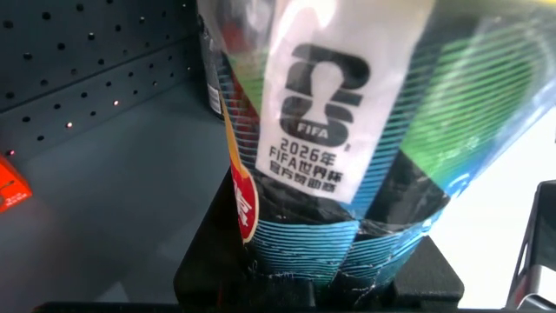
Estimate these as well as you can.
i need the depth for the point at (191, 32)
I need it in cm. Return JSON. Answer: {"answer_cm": 32.7}
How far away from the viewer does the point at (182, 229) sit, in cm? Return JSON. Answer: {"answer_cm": 24.6}
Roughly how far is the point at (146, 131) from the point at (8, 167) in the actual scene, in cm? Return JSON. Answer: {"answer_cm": 11.4}
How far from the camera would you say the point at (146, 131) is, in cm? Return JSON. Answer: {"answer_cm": 30.3}
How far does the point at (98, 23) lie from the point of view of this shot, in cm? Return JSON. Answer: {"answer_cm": 24.2}
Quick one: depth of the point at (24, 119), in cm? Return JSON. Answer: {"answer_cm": 24.1}
